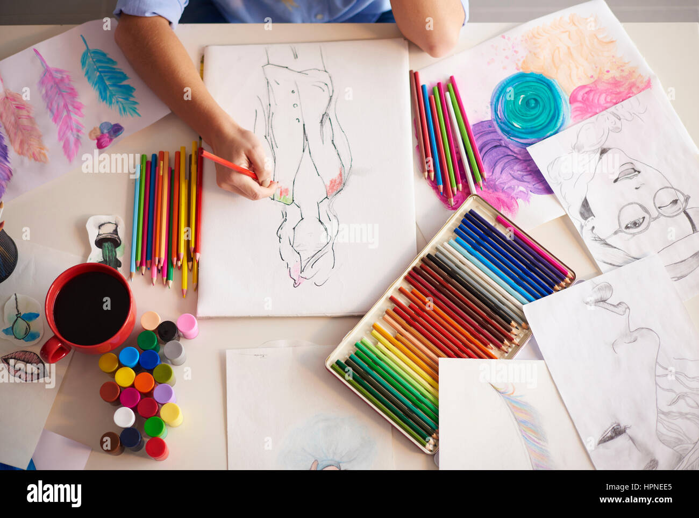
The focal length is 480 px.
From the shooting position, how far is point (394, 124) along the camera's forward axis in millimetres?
845

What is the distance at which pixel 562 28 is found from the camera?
35.6 inches

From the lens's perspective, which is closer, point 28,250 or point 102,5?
point 28,250

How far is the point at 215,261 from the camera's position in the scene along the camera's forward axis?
782 mm

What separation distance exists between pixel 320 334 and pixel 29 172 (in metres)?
0.58

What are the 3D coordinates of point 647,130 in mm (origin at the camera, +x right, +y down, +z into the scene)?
(521, -224, 841)

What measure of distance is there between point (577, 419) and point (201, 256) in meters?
0.63

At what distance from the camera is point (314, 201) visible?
806 mm

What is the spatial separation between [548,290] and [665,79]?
1.58 feet

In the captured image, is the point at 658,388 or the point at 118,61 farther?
the point at 118,61

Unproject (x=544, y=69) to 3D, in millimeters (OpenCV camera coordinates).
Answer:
(359, -348, 884)

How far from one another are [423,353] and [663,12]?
150cm

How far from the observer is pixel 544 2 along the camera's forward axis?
1.62 meters

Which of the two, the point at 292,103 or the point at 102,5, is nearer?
the point at 292,103

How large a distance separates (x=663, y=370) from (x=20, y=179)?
110 cm

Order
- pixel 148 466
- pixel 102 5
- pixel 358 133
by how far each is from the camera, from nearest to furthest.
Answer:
pixel 148 466 < pixel 358 133 < pixel 102 5

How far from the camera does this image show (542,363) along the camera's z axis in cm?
74

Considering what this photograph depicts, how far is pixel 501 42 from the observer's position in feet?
2.96

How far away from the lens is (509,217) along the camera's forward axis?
31.9 inches

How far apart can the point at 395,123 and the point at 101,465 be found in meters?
0.71

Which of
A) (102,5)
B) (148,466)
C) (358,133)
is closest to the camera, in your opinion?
(148,466)

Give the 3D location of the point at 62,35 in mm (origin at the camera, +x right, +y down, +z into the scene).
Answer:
(-543, -421, 909)

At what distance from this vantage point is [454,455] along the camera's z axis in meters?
0.70
